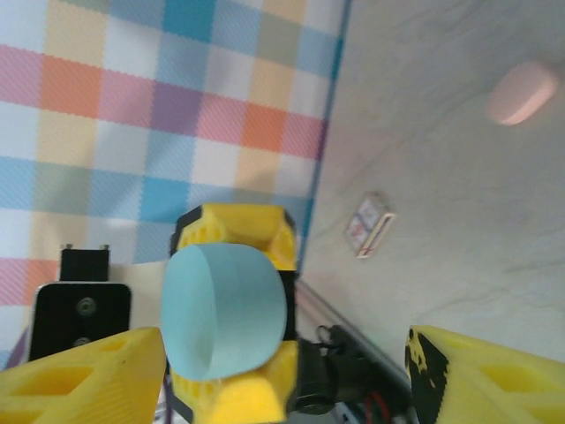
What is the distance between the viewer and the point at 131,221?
0.657 metres

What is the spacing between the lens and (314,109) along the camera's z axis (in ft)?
2.448

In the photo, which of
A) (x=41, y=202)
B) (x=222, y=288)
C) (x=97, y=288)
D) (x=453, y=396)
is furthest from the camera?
(x=41, y=202)

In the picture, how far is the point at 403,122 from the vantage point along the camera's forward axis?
0.496 metres

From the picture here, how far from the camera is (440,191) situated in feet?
1.390

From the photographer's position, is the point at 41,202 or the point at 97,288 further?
the point at 41,202

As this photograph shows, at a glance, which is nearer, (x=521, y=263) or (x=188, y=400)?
(x=188, y=400)

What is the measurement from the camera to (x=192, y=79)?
64.8 centimetres

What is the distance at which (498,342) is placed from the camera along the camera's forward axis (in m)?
0.336

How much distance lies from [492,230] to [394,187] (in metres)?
0.165

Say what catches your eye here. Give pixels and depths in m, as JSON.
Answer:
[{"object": "light blue charging case", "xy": [225, 309], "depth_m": 0.091}]

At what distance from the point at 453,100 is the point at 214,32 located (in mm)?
450

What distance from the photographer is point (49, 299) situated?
153mm

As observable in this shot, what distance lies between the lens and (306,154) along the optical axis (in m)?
0.758

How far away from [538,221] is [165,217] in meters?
0.585

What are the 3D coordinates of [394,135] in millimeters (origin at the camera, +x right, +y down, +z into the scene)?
(172, -115, 514)

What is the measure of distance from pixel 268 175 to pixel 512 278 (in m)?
0.494

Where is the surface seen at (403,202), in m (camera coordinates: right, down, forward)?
(0.174, -0.015, 0.483)
